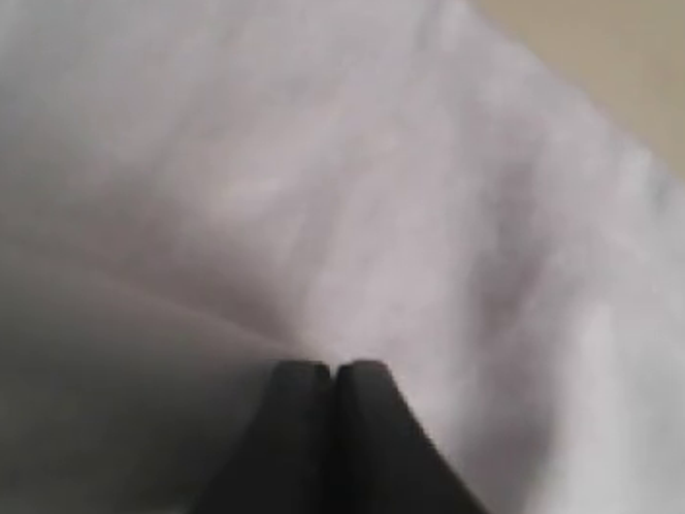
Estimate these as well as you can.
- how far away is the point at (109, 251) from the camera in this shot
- It's 4.9 in away.
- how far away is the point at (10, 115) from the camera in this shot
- It's 4.8 in away.
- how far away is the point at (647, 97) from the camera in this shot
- It's 6.2 in away.
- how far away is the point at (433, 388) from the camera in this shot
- It's 5.4 in away.
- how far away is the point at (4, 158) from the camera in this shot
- It's 4.8 in away.
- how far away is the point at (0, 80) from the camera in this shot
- It's 4.8 in away.
